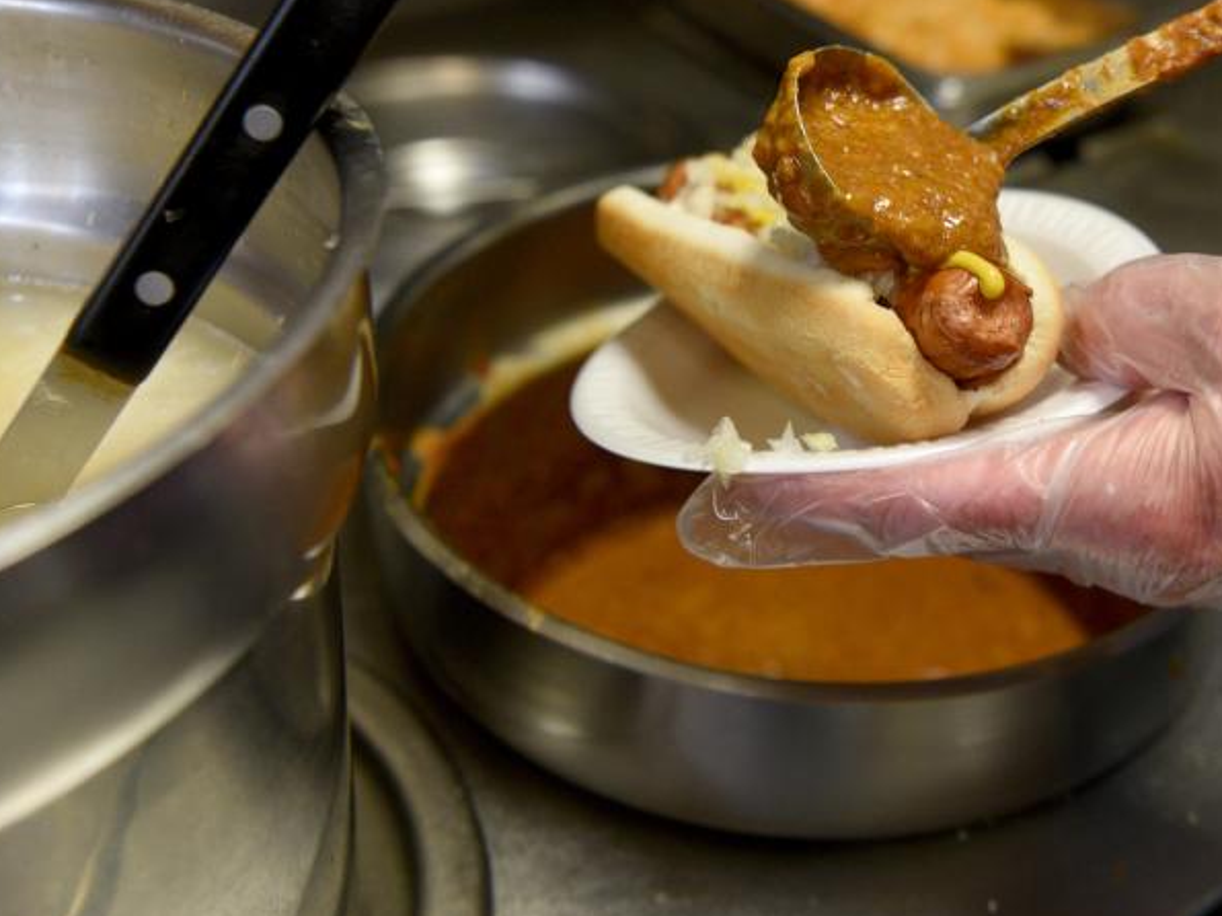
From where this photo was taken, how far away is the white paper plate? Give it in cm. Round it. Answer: 54
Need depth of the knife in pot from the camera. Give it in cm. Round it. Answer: 39
